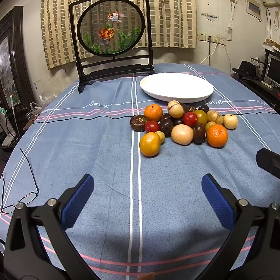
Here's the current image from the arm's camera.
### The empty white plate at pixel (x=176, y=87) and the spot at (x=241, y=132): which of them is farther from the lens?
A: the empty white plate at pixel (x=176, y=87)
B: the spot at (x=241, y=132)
A

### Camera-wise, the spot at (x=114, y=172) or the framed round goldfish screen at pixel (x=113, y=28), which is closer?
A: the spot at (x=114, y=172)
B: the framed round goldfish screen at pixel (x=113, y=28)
A

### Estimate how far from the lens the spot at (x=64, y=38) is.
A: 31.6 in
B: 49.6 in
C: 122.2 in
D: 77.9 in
A

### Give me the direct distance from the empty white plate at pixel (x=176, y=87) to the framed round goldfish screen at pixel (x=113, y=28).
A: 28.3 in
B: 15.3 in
B

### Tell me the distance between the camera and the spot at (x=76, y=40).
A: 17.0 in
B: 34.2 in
A

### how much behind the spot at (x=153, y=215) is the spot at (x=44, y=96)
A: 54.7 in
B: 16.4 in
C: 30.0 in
C

